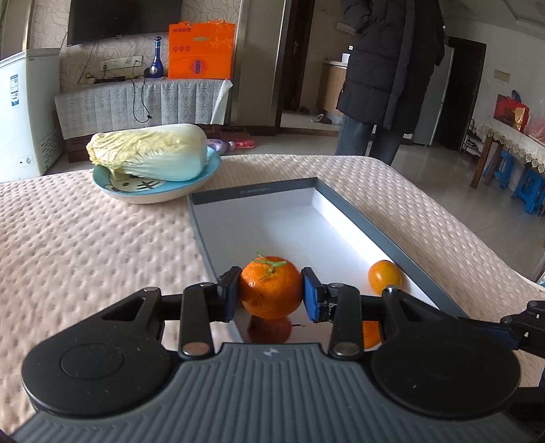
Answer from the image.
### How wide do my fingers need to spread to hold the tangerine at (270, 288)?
Around 3.6 centimetres across.

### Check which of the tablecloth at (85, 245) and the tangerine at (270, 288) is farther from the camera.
It would be the tablecloth.

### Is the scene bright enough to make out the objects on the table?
Yes, it's well lit.

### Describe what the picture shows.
A black gripper holds an orange fruit above an open box of fruit on a cloth-covered table, with a pale leafy vegetable on a blue dish behind it and a person in a dark jacket standing in the room.

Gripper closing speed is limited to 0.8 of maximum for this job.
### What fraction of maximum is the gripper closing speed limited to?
0.8 of maximum

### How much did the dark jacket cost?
The photo can't show what the jacket cost.

